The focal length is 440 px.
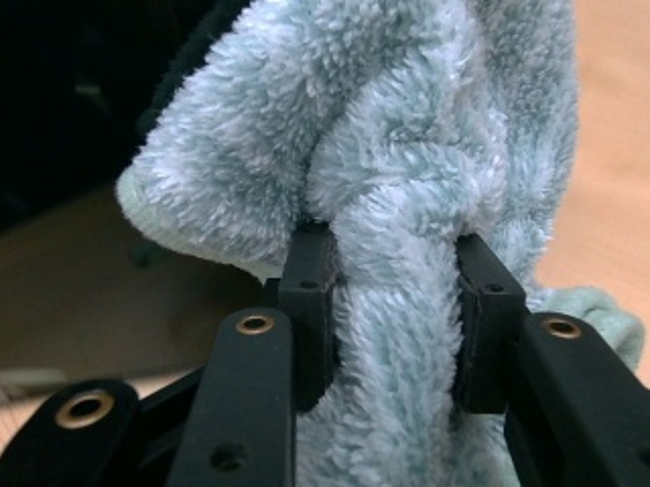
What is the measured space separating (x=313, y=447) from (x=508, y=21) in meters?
0.097

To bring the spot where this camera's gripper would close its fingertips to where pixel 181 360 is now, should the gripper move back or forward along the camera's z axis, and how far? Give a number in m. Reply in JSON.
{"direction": "forward", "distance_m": 0.053}

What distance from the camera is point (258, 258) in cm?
10.0

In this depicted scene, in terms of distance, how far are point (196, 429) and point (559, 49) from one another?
110 mm

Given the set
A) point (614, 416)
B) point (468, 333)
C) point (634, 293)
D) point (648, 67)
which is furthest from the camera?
point (648, 67)

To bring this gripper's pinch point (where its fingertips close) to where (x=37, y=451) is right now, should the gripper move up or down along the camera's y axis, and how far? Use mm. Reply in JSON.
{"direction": "down", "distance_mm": 17}

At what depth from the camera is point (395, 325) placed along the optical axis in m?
0.082

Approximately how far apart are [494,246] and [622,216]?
4.64 inches

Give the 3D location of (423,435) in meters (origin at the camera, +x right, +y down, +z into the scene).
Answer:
(0.018, 0.035, 0.079)

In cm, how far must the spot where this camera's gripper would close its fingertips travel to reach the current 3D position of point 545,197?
4.9

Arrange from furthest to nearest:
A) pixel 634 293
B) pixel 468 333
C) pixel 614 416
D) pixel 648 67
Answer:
pixel 648 67 > pixel 634 293 > pixel 468 333 > pixel 614 416

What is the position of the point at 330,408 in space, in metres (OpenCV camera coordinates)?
(0.001, 0.031, 0.083)

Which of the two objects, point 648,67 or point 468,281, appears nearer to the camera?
point 468,281

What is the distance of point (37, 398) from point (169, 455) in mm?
134

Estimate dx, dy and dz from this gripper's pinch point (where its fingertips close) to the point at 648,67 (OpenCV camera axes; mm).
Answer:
(169, -106, 127)

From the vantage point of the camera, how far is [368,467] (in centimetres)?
7.8

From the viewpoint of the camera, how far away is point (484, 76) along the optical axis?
0.315 ft

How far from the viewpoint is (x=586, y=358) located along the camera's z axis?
61 millimetres

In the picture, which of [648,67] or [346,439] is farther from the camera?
[648,67]

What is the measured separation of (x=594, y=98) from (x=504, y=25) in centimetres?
17.3

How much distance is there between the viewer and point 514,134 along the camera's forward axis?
110 mm

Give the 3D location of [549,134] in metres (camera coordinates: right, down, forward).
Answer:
(0.058, -0.028, 0.111)

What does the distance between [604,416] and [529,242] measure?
73 mm

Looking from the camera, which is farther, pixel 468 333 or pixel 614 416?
pixel 468 333

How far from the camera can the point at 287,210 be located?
0.320ft

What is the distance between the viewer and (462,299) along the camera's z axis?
0.274 ft

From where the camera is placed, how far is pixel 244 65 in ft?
0.257
